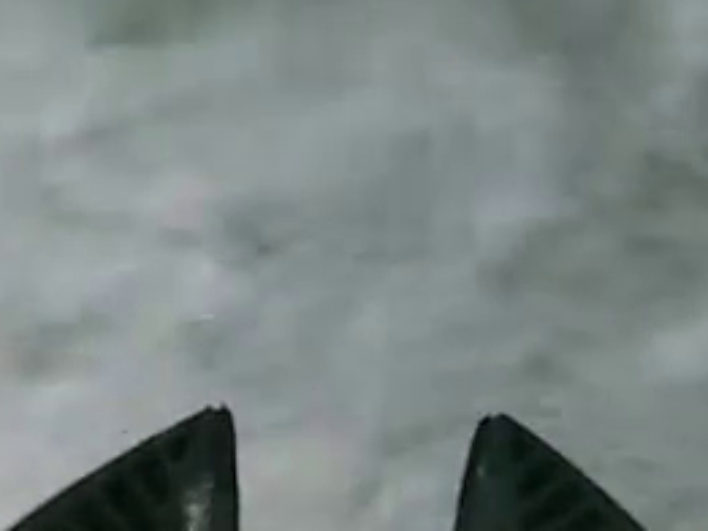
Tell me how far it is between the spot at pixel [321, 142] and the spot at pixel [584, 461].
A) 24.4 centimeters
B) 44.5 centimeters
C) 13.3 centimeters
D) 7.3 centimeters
D
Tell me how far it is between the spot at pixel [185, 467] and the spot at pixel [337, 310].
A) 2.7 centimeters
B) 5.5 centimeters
B
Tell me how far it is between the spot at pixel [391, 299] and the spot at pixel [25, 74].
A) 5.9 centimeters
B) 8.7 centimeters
A
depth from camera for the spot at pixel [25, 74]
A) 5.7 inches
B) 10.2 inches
A
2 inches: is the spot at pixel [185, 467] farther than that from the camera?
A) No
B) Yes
B
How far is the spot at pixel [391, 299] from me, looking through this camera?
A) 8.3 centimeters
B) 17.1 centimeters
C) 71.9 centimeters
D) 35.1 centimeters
B
